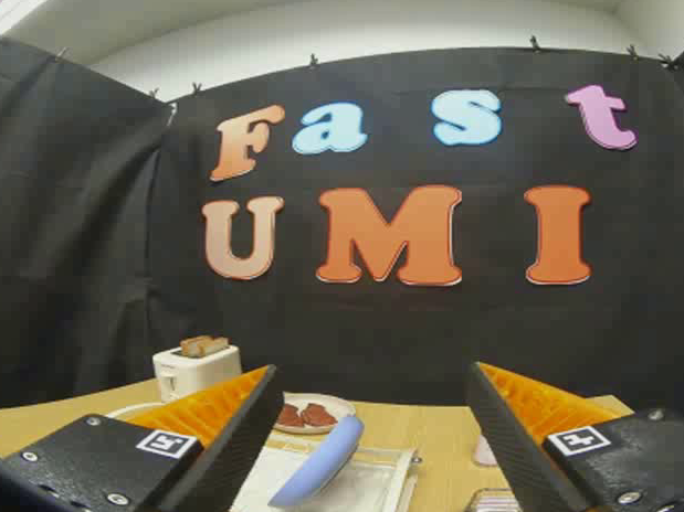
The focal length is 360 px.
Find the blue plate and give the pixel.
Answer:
(318, 467)

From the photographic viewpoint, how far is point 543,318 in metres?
0.664

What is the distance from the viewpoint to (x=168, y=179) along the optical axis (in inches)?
39.59

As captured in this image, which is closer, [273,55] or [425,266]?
[425,266]

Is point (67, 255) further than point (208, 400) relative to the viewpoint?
Yes

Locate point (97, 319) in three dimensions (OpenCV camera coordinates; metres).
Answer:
(-0.716, 0.216, 0.868)

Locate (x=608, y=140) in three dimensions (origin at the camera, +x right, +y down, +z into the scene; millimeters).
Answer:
(625, -312, 644)

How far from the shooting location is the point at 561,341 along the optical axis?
646 mm

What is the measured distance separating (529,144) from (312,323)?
0.697 m

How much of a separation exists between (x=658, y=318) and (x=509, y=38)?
1045 mm

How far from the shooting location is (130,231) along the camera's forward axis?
0.959 meters

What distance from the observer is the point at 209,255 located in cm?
94.7

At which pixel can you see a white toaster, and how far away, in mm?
(196, 368), 615 mm

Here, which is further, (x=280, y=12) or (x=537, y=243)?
(x=280, y=12)

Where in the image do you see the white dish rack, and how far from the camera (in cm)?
(356, 502), 37.8 cm

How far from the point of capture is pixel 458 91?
769 millimetres

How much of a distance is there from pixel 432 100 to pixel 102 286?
106.7 centimetres

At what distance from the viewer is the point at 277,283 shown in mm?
872

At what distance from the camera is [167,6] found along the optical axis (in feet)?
3.419

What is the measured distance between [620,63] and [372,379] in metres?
1.167
